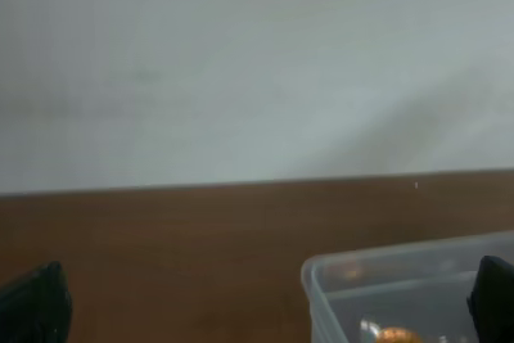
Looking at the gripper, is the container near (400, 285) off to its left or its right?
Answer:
The answer is right.
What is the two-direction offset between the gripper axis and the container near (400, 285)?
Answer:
Move 4in to the right and 7in down.
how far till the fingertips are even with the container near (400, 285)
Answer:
Approx. 7in.
